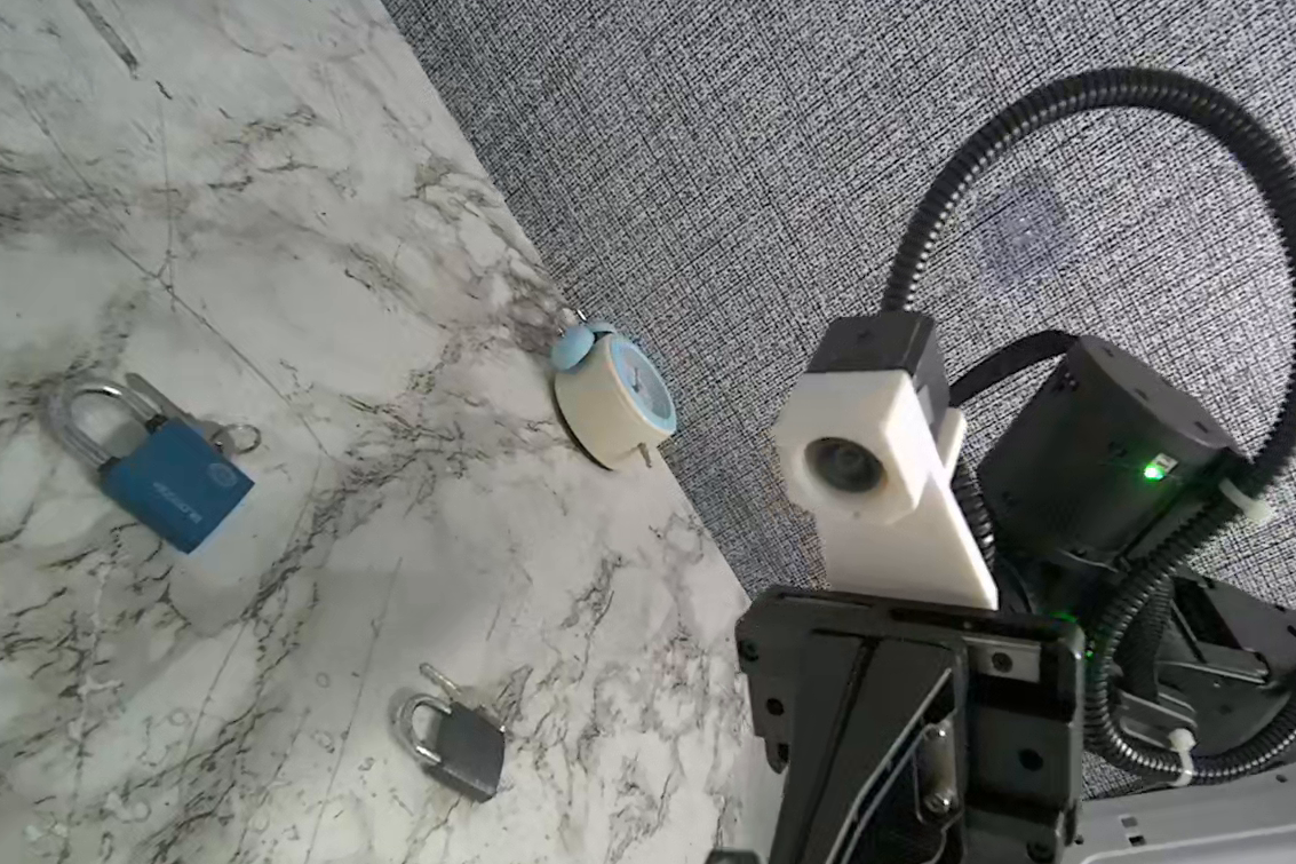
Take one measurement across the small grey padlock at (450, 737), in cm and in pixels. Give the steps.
Real span ~ 5.2 cm
Edge pixels: (404, 695), (499, 780)
Span in the image = sqrt((499 - 404)**2 + (780 - 695)**2) = 127 px
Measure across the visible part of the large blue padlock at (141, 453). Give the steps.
Real span ~ 3.8 cm
Edge pixels: (109, 495), (178, 407)
Span in the image = sqrt((178 - 109)**2 + (495 - 407)**2) = 112 px
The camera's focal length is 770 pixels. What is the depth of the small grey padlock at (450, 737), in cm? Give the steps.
Depth = focal length * real span / span in the image = 770 * 5.2 / 127 = 31.5 cm
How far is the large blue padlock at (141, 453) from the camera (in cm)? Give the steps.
Depth = focal length * real span / span in the image = 770 * 3.8 / 112 = 26.1 cm
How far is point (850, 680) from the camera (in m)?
0.21
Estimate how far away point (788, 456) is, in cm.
19.3
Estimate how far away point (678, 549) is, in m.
0.61
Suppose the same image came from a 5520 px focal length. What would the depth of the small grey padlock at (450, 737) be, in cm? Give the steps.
Depth = focal length * real span / span in the image = 5520 * 5.2 / 127 = 226.0 cm
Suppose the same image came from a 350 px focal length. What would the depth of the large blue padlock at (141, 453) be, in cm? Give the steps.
Depth = focal length * real span / span in the image = 350 * 3.8 / 112 = 11.9 cm
